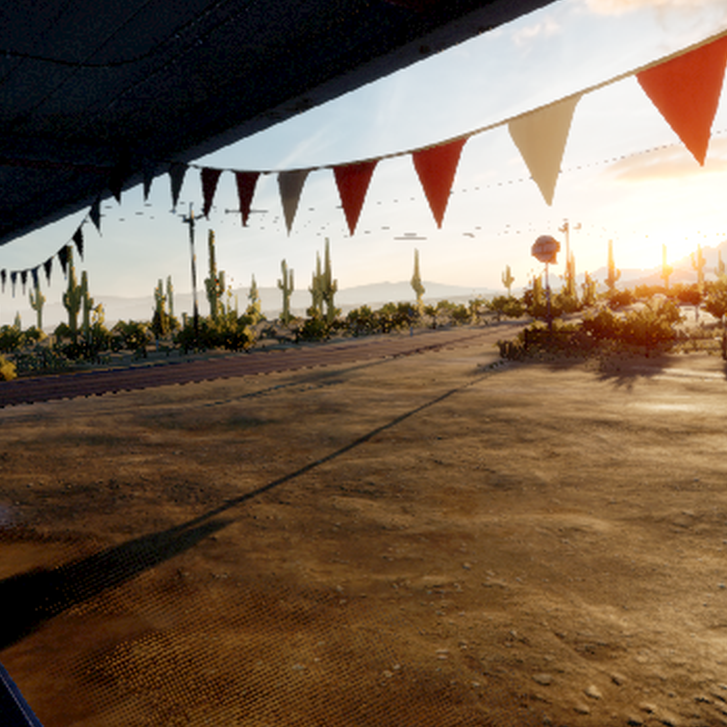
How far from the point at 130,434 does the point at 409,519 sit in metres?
7.69

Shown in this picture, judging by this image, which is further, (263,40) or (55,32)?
(263,40)

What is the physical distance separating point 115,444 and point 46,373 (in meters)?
17.9

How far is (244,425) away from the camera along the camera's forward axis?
15.1 meters

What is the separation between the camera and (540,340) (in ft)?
99.2

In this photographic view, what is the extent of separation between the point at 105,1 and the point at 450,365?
2253 centimetres

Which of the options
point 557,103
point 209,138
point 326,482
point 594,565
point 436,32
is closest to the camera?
point 557,103

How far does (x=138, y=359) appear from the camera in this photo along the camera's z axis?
34.1 meters

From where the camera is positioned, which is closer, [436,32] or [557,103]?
[557,103]

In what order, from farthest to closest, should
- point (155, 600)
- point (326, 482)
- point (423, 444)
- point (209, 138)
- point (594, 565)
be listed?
1. point (423, 444)
2. point (326, 482)
3. point (594, 565)
4. point (155, 600)
5. point (209, 138)

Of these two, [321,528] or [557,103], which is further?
[321,528]

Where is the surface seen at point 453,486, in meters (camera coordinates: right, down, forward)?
(1.23, 1.78, 10.38)

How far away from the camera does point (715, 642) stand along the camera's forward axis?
19.4ft

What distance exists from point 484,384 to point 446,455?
7.81 meters

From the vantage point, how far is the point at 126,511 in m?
9.40

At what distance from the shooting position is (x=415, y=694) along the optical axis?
5.14 m

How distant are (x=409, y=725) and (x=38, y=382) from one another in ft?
75.8

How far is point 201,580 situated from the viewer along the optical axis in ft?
23.3

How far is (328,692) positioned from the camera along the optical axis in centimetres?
514

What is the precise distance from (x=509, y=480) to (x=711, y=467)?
295 centimetres

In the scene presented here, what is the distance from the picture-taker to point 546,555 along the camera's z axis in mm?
7781

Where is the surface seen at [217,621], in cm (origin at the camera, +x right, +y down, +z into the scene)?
(-138, 236, 622)

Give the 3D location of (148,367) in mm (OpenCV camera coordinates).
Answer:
(-9597, 162, 28515)
